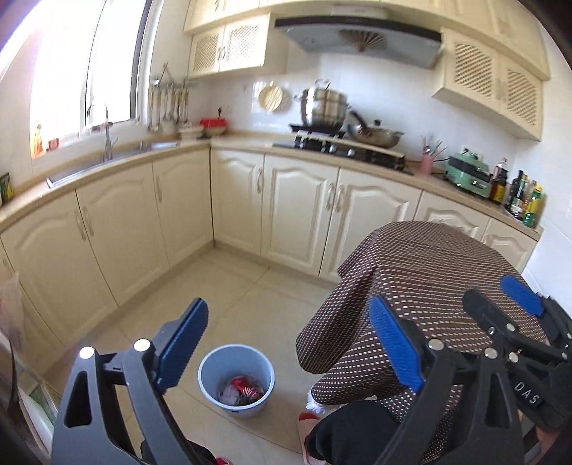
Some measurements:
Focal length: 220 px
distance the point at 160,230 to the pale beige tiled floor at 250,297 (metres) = 0.647
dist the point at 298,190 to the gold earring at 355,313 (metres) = can't see any gold earring
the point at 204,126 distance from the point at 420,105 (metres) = 1.667
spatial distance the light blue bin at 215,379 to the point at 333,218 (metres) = 0.922
